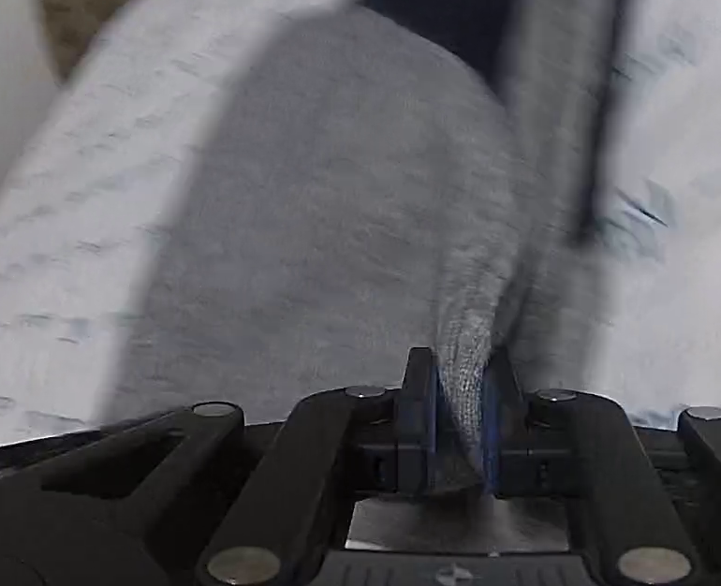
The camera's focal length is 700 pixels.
pixel column 590, row 324 depth estimate: 17.0 centimetres
sensor-to-pixel column 604, row 183 distance: 19.3 centimetres
pixel column 323, row 412 z-depth: 9.4 centimetres
depth reading for pixel column 585, row 421: 8.9 centimetres
